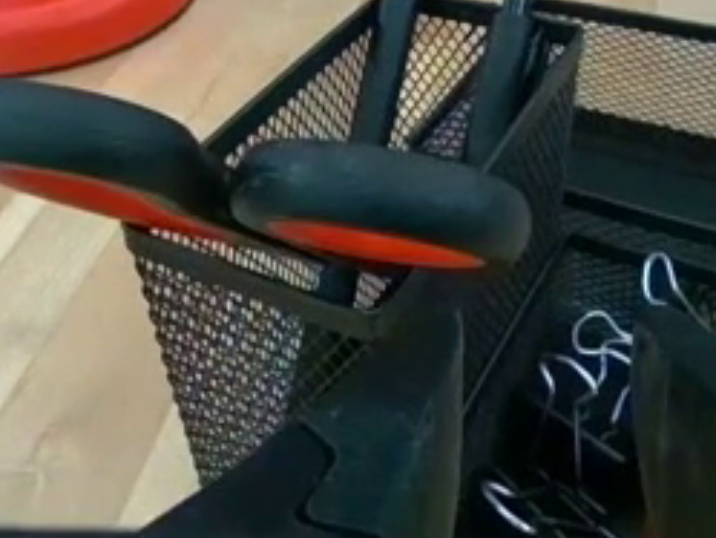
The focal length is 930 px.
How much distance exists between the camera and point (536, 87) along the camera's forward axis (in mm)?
213

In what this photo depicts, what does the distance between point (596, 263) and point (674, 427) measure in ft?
0.557

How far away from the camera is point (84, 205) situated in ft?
0.405

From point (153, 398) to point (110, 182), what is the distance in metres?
0.167

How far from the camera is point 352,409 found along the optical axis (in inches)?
3.07

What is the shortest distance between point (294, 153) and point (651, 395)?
4.6cm

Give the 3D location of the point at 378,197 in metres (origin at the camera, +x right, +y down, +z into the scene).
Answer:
(0.002, -0.008, 0.104)

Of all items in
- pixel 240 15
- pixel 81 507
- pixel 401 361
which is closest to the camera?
pixel 401 361

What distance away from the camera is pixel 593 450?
0.218 metres

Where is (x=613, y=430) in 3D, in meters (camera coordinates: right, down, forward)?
(0.061, 0.038, 0.221)

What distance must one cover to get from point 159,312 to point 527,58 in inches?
3.95

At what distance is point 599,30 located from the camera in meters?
0.319

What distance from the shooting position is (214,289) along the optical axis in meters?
0.160

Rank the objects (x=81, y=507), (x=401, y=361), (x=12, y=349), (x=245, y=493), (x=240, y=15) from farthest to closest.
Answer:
1. (x=240, y=15)
2. (x=12, y=349)
3. (x=81, y=507)
4. (x=401, y=361)
5. (x=245, y=493)

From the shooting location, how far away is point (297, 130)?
8.36 inches

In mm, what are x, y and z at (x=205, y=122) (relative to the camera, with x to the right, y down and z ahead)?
(-59, -58, 370)

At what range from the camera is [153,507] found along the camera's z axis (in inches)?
9.42

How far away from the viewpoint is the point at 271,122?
0.204m

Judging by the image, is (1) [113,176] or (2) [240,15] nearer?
(1) [113,176]

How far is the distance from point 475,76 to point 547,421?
3.43 inches

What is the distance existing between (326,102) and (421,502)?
154mm

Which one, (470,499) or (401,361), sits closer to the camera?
(401,361)
